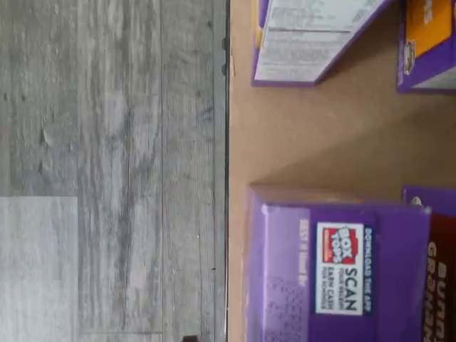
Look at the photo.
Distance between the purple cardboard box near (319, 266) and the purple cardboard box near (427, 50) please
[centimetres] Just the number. 20.2
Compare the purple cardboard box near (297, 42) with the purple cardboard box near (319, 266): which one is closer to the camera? purple cardboard box near (319, 266)
